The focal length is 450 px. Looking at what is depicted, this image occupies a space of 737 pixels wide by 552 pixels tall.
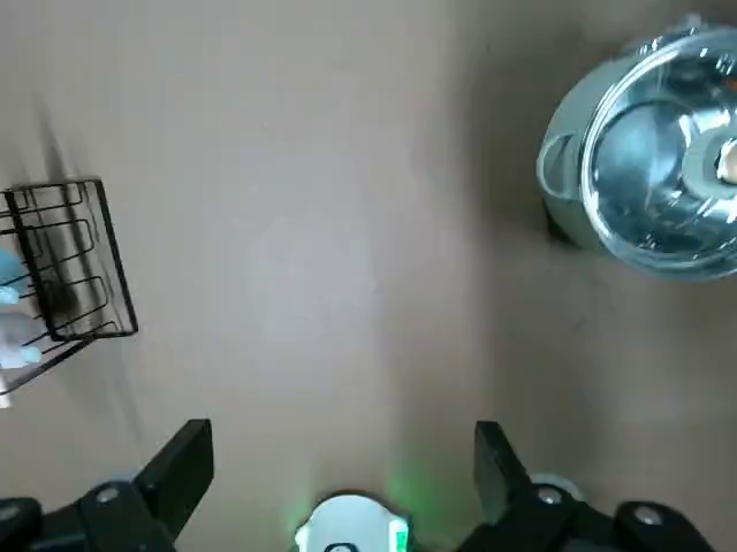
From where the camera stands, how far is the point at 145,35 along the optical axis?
55.6 centimetres

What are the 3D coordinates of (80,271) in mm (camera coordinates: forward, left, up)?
(642, 421, 15)

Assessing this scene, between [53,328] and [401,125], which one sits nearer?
[401,125]

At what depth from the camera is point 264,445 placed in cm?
71.5

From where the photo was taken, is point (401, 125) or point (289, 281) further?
point (289, 281)

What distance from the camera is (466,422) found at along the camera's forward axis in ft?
2.262

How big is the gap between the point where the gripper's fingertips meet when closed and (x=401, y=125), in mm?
492

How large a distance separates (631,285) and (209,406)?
0.652 metres

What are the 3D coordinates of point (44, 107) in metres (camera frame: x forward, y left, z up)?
(0.584, 0.430, 0.231)

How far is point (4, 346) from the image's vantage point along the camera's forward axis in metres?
0.521

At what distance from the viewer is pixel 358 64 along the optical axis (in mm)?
557

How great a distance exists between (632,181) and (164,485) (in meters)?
0.609

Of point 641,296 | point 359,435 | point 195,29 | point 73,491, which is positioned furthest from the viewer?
point 73,491

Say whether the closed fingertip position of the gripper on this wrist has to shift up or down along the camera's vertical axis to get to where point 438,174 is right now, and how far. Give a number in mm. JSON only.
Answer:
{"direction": "up", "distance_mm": 194}

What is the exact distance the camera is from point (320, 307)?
647 millimetres

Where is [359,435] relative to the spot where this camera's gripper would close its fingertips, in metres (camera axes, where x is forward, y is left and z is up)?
(0.547, 0.008, -0.191)

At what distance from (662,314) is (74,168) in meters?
0.845

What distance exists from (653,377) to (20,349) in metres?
0.840

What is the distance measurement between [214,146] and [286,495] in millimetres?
560

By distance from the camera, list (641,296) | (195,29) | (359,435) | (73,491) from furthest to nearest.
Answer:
(73,491) → (359,435) → (641,296) → (195,29)

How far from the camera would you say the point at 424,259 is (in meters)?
0.622

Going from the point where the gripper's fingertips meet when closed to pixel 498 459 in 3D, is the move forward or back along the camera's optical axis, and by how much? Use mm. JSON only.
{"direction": "back", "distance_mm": 42}

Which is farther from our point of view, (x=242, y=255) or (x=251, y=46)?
(x=242, y=255)

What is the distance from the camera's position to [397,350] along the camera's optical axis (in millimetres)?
661

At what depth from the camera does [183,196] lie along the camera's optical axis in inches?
23.99

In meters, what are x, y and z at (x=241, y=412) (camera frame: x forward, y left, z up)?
(0.699, 0.203, -0.204)

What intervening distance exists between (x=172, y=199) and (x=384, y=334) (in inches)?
13.82
